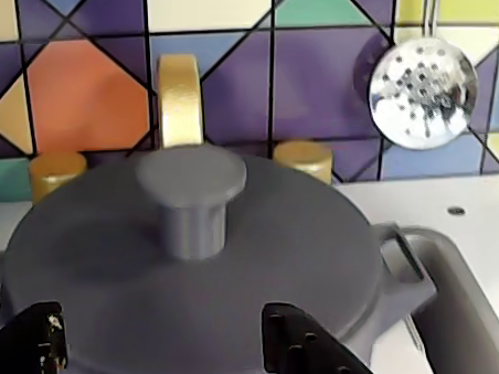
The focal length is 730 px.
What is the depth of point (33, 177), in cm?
29.9
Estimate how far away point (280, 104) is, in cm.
33.0
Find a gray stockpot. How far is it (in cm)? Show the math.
Location: (163, 250)
Opposite edges: (2, 297), (428, 297)
Size in pixels = 428 − 2 = 426 px
True size ≈ 10.5 cm
Depth = focal length × true size ÷ size in pixels = 730 × 10.5 ÷ 426 = 18.0 cm
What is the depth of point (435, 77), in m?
0.31
